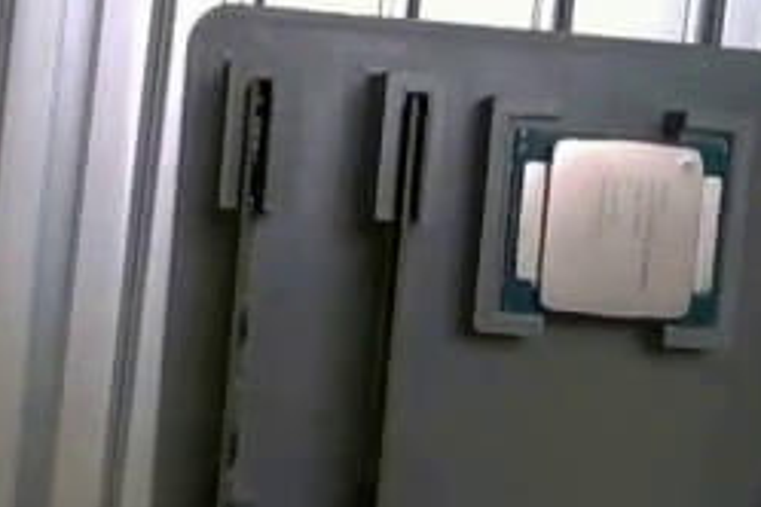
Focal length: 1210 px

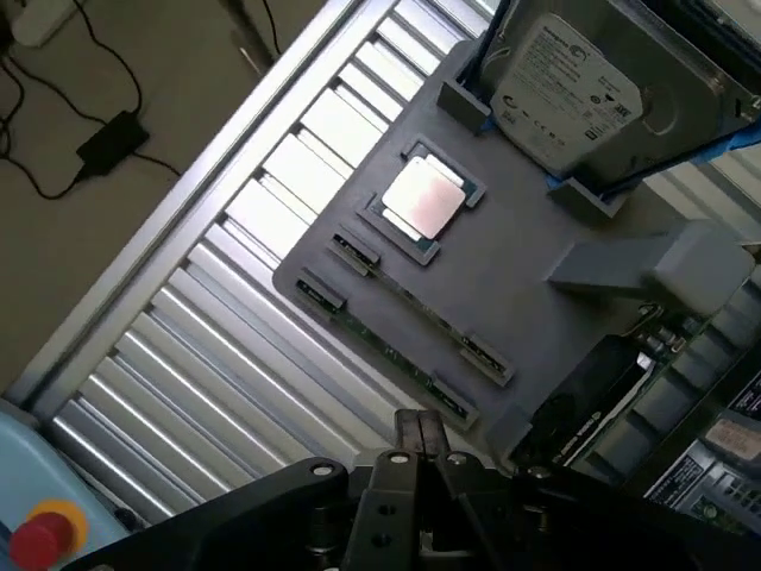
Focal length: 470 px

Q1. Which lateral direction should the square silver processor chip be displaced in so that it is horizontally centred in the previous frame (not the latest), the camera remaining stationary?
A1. left

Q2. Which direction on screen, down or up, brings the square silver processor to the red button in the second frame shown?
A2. down

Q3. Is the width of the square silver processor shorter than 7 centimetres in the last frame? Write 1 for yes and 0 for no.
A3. 1

